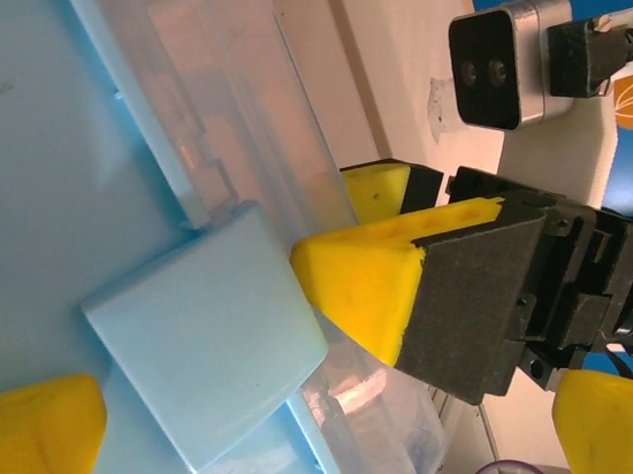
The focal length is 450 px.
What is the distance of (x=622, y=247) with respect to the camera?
13.6 cm

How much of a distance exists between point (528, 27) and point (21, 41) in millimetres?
145

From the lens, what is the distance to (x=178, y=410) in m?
0.10

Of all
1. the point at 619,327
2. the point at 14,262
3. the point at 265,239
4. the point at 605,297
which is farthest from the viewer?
the point at 619,327

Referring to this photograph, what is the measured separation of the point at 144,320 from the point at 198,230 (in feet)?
0.08

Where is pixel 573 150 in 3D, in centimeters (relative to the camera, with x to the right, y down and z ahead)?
(9.3, -3.1, 16.1)

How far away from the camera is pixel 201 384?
0.11m

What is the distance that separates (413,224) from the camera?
13.5 cm

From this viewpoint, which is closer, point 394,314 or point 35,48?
point 35,48

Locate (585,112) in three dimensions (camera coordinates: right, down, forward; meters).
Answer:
(0.094, -0.044, 0.155)

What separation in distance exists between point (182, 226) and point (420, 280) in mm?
63

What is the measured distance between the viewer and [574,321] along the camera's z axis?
139mm

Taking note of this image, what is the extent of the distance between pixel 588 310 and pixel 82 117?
5.88 inches

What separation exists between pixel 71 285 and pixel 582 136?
166 mm

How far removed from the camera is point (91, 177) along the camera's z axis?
9.7 centimetres

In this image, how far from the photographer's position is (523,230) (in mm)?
125

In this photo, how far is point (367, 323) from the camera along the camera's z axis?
0.13m

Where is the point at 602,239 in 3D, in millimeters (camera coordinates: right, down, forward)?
(89, 1, 139)

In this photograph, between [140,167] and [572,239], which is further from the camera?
[572,239]

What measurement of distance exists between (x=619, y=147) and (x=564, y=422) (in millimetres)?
495

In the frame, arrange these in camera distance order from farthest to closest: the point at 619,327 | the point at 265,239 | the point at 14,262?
the point at 619,327 > the point at 265,239 > the point at 14,262

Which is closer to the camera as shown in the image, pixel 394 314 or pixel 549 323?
pixel 394 314

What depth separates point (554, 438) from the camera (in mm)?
678
